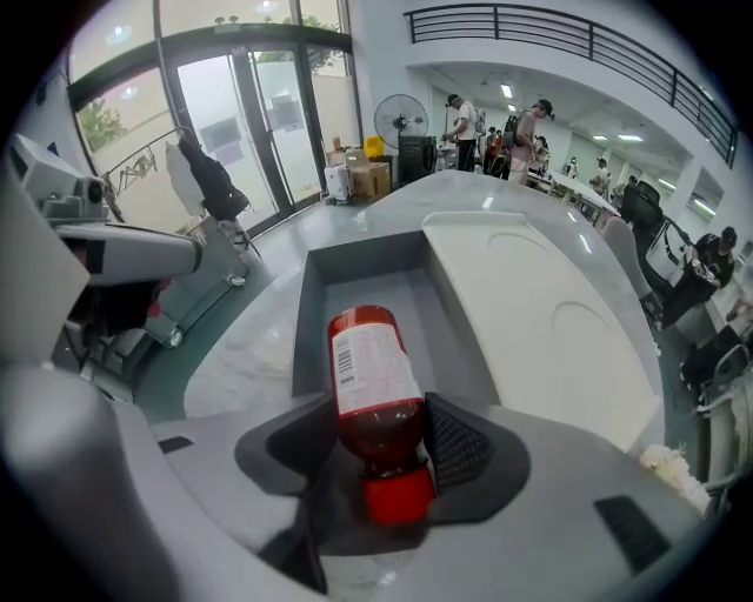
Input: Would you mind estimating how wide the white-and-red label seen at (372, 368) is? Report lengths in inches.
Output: 1.4 inches
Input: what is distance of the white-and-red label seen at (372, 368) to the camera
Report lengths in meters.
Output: 0.076 meters
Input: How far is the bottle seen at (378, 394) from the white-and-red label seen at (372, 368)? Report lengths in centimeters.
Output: 1.2 centimeters
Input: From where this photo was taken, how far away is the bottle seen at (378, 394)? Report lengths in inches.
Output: 2.7 inches
